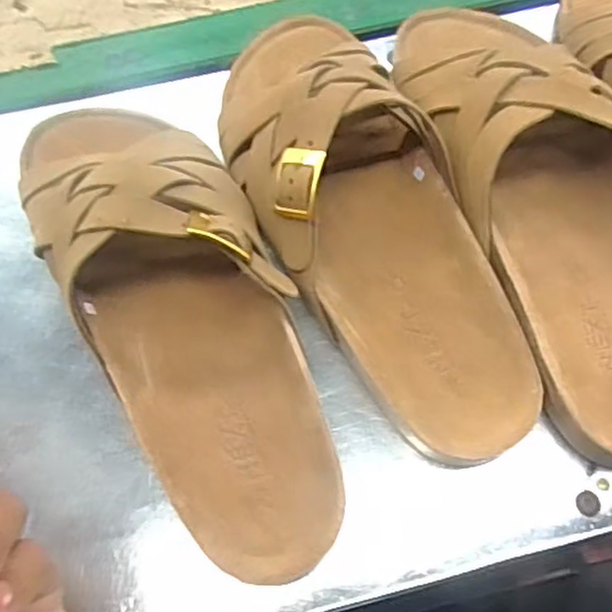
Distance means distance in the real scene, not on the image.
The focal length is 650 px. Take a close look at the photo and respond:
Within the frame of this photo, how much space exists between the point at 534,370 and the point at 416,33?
8.25 inches

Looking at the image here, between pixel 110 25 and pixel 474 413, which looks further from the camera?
pixel 110 25

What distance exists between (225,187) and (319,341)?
0.087 metres

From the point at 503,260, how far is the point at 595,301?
1.99 inches

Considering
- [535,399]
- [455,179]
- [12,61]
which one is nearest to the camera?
[535,399]

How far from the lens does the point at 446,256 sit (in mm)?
317

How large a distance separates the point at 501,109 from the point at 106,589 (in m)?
0.274

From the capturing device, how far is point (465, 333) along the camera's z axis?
304 millimetres

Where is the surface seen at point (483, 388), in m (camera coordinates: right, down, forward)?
(0.080, 0.037, 0.294)

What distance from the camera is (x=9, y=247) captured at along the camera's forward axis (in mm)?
345

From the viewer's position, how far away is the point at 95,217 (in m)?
0.279

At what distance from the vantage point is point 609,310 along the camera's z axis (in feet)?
1.011

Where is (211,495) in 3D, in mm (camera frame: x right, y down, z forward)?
(-40, 79, 273)

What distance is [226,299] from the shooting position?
318mm

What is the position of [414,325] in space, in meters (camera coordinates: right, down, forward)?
(0.052, 0.009, 0.310)

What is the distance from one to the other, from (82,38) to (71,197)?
0.550ft

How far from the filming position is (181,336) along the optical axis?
304mm

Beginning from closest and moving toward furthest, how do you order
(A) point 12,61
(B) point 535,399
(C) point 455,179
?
(B) point 535,399 < (C) point 455,179 < (A) point 12,61

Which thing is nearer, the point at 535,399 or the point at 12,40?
the point at 535,399

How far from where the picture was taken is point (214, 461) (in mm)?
282

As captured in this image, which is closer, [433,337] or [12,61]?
[433,337]

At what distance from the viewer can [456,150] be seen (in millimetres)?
314

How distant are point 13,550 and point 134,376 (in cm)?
9.5
